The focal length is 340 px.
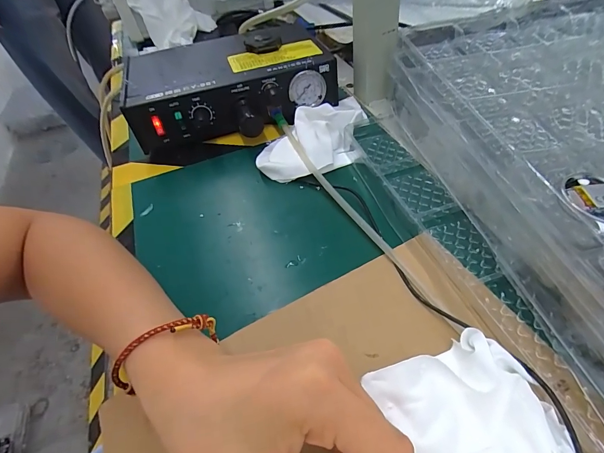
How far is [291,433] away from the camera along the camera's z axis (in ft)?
0.413

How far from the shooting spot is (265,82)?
14.88 inches

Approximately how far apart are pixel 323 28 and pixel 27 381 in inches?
49.43

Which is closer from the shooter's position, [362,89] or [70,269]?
[70,269]

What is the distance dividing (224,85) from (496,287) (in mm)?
330

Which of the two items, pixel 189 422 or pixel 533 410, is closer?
pixel 189 422

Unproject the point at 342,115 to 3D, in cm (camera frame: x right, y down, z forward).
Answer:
(4.6, -12.3, 37.5)

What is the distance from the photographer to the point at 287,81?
38.9 cm

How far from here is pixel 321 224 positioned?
0.996 ft

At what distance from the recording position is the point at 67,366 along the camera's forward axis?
3.458 ft

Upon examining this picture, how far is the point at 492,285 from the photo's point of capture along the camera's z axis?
0.237m

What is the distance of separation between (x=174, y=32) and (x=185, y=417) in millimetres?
599

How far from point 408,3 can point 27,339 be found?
1.448m

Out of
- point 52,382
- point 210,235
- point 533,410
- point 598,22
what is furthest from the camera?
point 52,382

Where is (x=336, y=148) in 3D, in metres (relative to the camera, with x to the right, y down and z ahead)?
(0.038, -0.085, 0.366)

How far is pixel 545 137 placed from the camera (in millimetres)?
244

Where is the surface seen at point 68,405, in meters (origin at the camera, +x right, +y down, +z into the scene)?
(-0.654, 0.504, 0.993)

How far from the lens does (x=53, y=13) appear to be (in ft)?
3.724

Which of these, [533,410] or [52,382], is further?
[52,382]

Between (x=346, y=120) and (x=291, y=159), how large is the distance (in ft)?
0.265

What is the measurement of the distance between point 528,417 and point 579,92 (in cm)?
27.1

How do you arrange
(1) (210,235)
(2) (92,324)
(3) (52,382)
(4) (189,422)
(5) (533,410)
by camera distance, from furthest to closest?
(3) (52,382), (1) (210,235), (2) (92,324), (5) (533,410), (4) (189,422)

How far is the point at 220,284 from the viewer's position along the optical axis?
0.910 feet
